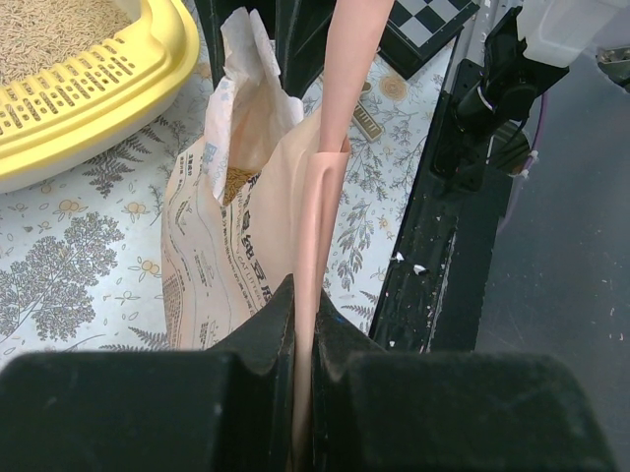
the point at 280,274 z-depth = 15 cm
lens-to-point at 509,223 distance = 49 cm
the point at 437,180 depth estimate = 48 cm
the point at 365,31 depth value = 10 cm
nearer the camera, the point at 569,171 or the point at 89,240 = the point at 89,240
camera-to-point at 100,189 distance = 38 cm
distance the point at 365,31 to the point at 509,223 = 46 cm
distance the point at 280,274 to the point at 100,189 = 30 cm
